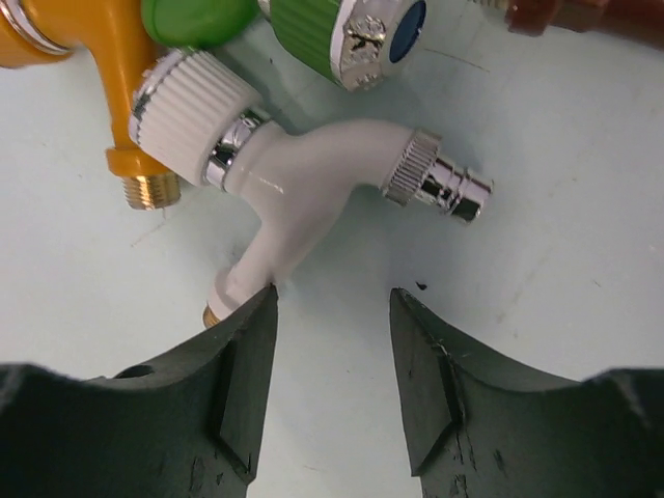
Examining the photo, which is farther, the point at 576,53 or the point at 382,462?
the point at 382,462

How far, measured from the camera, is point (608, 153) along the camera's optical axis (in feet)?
0.390

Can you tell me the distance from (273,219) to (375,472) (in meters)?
0.139

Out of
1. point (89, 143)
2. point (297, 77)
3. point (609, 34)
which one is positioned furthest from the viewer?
point (89, 143)

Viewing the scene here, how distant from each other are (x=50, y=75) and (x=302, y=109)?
12.9 centimetres

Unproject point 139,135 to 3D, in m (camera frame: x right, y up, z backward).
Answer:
(-0.068, 0.040, -0.139)

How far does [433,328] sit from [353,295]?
0.067 m

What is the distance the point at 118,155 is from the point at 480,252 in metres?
0.140

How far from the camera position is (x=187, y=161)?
5.33 inches

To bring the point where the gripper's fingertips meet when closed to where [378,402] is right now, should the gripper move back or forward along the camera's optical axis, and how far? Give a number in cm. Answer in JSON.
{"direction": "forward", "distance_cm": 3.2}

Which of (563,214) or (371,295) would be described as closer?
(563,214)

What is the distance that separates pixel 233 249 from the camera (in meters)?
0.182

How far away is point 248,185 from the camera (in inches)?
5.40

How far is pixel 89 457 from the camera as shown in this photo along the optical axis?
0.044 m

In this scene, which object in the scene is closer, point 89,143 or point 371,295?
point 371,295

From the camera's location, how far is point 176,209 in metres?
0.185

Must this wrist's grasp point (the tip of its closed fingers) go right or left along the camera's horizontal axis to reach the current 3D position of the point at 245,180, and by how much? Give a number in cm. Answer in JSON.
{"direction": "left", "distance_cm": 2.9}

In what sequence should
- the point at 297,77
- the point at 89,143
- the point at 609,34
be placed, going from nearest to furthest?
the point at 609,34 < the point at 297,77 < the point at 89,143

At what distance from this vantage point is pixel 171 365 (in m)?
0.080

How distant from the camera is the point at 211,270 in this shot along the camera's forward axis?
191mm

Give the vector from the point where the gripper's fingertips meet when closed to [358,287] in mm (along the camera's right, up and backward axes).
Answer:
(10, 2, -16)

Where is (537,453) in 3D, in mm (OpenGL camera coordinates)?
(24, -24, -48)

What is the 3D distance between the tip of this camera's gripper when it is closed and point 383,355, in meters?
0.041

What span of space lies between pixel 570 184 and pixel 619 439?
10.9 cm

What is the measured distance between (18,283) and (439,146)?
0.894ft

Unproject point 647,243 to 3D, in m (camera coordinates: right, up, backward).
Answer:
(0.096, 0.003, -0.123)

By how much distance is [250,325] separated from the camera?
108mm
